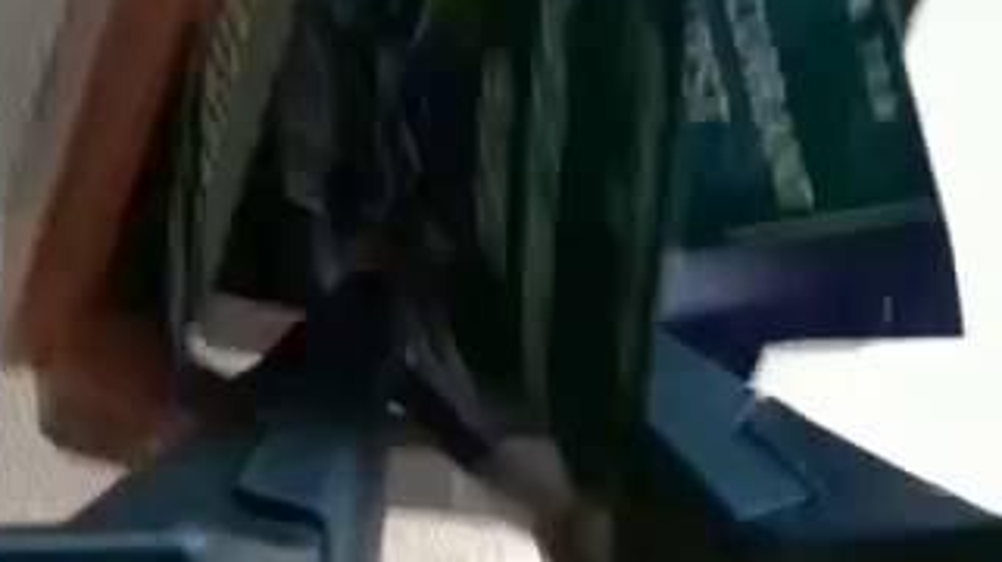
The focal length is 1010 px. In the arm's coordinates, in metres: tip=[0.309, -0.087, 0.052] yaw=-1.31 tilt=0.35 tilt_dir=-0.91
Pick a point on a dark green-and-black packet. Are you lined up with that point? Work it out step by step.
Dark green-and-black packet: at (610, 85)
Going straight down, the gripper lands at: (318, 173)
Gap right in the image: about -0.001 m
Gap up in the image: about 0.029 m
Image right, in the arm's axes = (cos(yaw), sin(yaw)) = (cos(-1.31), sin(-1.31)) = (0.258, -0.966)
Image up, in the arm's axes = (-sin(yaw), cos(yaw)) = (0.966, 0.258)
Move = gap right * image right + gap up * image up = -0.001 * (0.258, -0.966) + 0.029 * (0.966, 0.258) = (0.028, 0.008) m
Goal = tip + move = (0.309, -0.087) + (0.028, 0.008) = (0.337, -0.079) m
Distance to move = sqrt(0.028^2 + 0.008^2) = 0.029 m
Lined up (within 0.02 m)? 0.029 >= 0.02, so no
